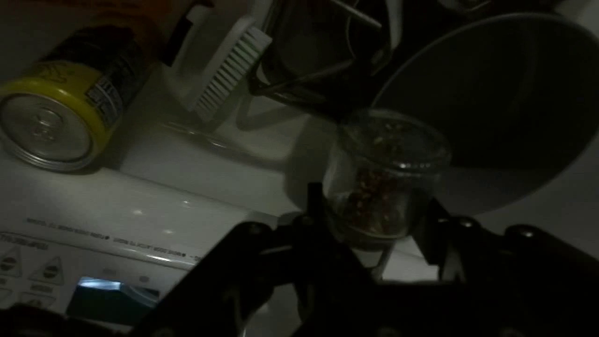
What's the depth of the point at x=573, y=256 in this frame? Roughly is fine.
About 11 cm
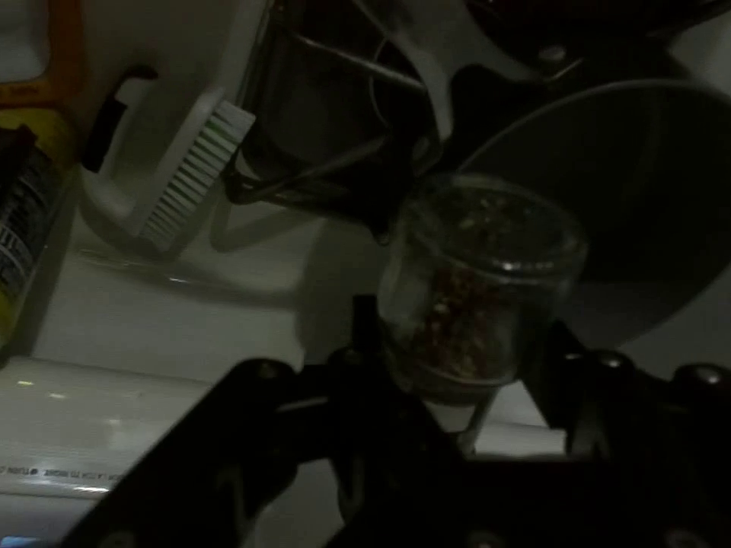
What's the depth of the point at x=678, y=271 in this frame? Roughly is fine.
About 30 cm
